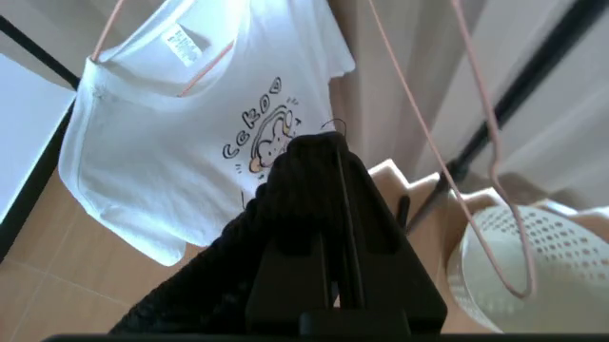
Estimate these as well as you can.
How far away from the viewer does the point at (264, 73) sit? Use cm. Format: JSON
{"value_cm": 51.9}
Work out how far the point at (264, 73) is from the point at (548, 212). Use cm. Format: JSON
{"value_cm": 94.9}
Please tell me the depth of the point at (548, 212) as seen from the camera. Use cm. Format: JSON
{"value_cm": 92.8}
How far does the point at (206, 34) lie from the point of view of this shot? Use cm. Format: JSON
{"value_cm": 39.7}
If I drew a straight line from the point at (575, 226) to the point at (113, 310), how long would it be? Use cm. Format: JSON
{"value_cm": 175.4}
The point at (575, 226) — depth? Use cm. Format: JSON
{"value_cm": 91.1}
